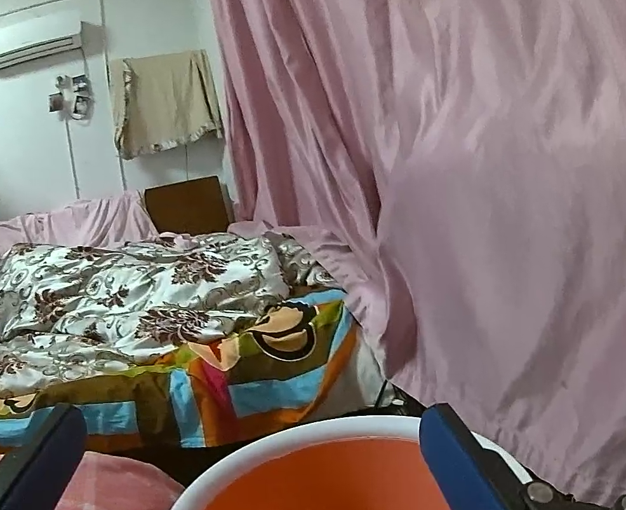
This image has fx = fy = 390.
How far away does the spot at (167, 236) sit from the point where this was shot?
Around 192.0 centimeters.
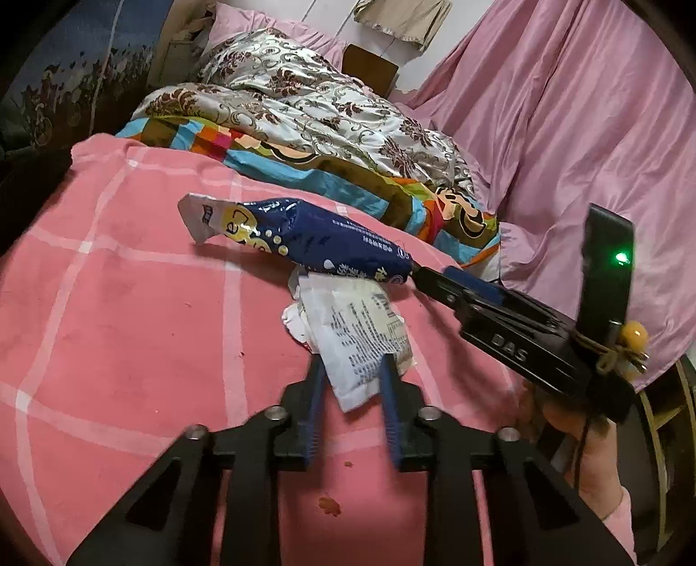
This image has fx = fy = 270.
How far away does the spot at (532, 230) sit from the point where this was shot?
Around 84.4 centimeters.
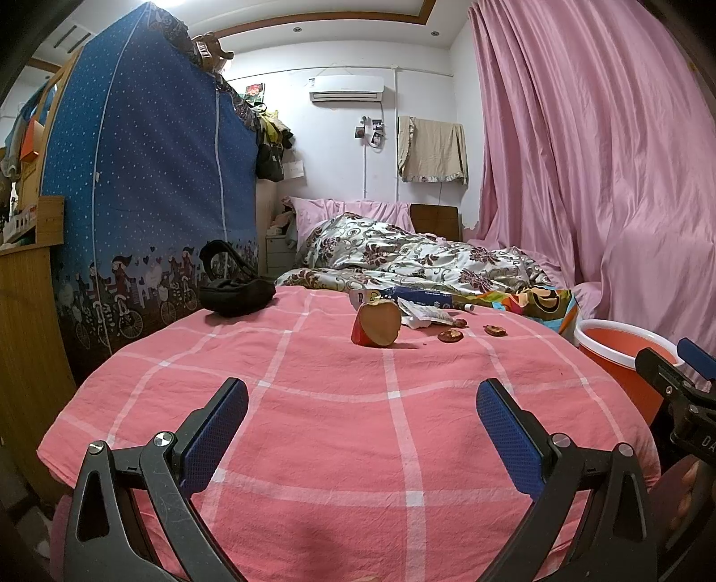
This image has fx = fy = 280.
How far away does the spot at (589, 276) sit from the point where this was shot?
Around 94.9 centimeters.
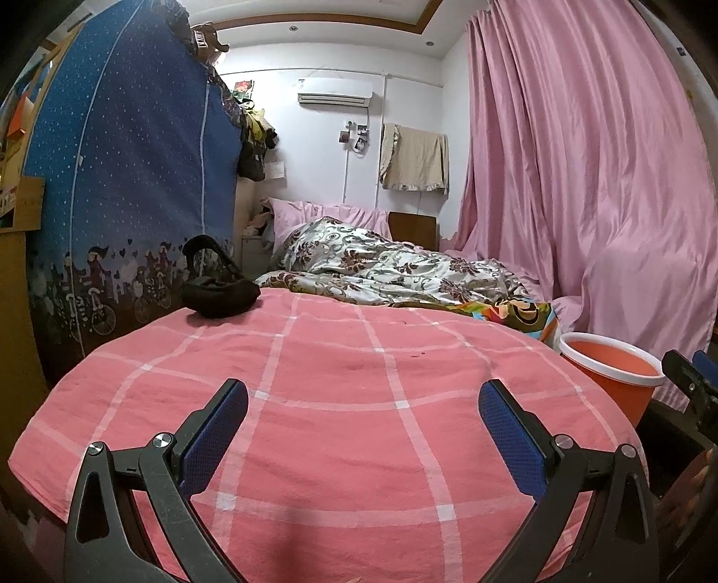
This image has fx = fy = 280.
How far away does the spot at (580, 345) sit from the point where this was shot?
Around 49.0 centimeters.
